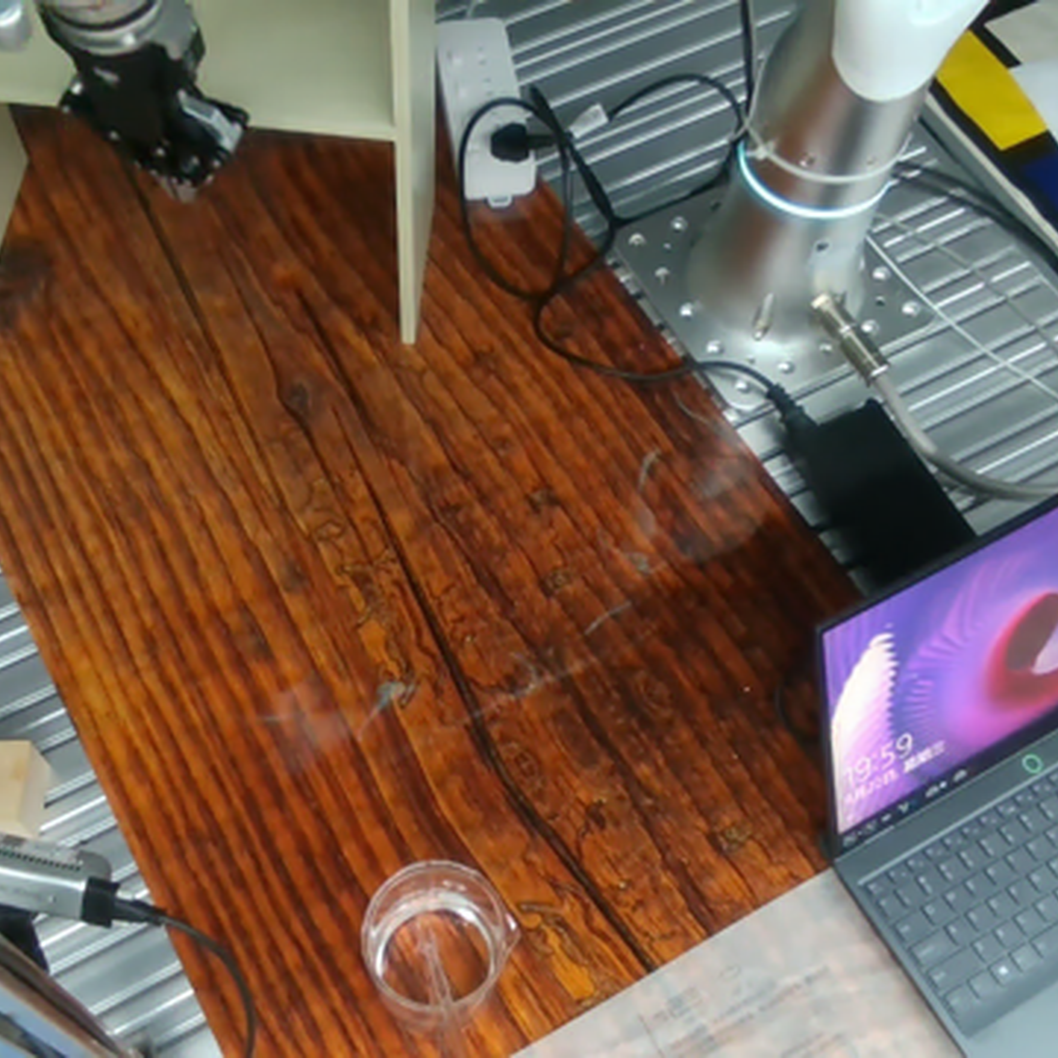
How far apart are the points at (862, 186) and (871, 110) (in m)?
0.09
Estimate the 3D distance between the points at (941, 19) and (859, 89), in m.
0.07
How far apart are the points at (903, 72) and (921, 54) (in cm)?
1.7
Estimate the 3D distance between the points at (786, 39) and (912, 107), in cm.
10.7
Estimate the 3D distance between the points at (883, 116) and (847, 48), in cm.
8.0
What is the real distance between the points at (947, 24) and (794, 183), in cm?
17.1
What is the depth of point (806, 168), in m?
1.04
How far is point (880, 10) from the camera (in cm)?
88.6
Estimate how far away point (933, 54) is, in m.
0.95
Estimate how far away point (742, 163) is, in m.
1.10
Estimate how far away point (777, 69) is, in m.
1.01
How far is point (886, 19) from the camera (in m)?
0.89
